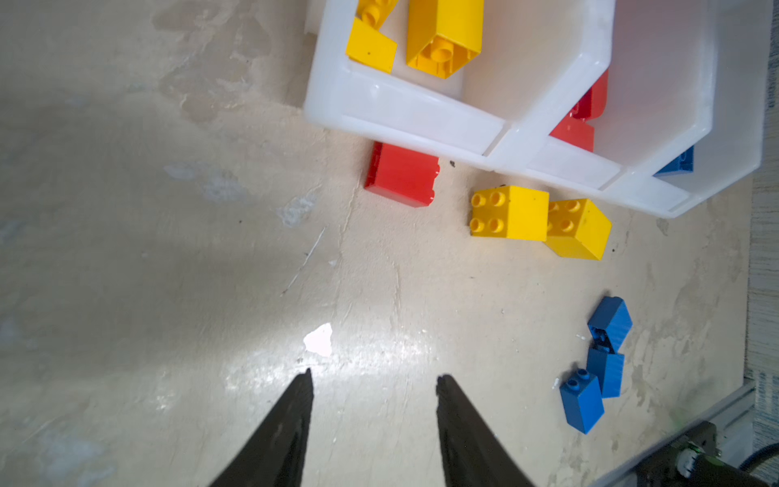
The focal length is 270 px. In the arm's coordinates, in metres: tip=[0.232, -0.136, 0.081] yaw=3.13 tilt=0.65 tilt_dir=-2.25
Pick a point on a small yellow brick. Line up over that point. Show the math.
Small yellow brick: pixel (371, 48)
Spot straight below the gripper: (330, 335)
Error right in the picture ≈ 0.016 m
Error up in the picture ≈ 0.144 m
Picture right, in the arm's axes = (cos(yaw), sin(yaw)) = (cos(3.13), sin(3.13)) = (-1.000, 0.012)
Picture up, in the arm's axes = (-sin(yaw), cos(yaw)) = (-0.012, -1.000)
Move = error right * picture right + error up * picture up = 0.016 * (-1.000, 0.012) + 0.144 * (-0.012, -1.000) = (-0.018, -0.144) m
Goal = tip + move = (0.232, -0.136) + (-0.018, -0.144) = (0.214, -0.280) m
Length of the move = sqrt((-0.018)^2 + (-0.144)^2) = 0.145 m
Lined up to begin with (within 0.02 m)? 0.145 >= 0.02, so no
